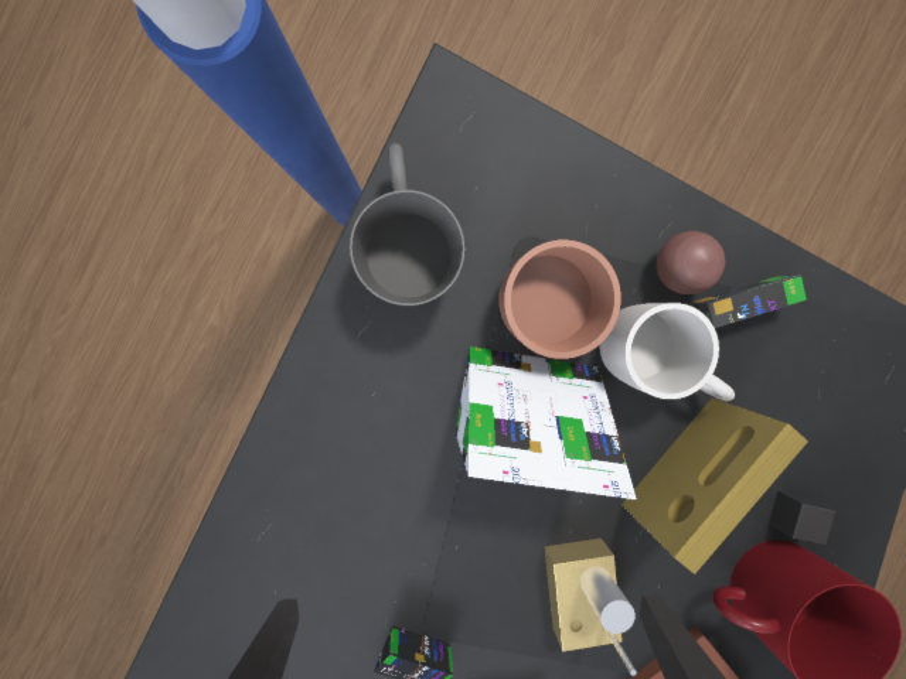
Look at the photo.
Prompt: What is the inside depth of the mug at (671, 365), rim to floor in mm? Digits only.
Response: 57

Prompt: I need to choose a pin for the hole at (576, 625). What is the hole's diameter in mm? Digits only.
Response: 11

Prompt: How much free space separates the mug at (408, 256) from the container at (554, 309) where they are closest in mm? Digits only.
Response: 37

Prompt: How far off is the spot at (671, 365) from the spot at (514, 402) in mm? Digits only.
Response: 148

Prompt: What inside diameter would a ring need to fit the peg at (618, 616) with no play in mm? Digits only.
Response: 25

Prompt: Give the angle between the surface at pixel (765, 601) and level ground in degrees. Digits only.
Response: 87

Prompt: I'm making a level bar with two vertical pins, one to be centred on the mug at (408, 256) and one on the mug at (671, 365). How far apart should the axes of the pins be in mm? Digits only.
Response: 209

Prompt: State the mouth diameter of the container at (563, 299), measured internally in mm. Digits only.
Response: 80

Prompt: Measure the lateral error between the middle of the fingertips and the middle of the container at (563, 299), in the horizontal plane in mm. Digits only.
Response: 121

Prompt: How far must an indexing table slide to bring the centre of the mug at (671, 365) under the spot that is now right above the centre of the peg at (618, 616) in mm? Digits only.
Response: 198

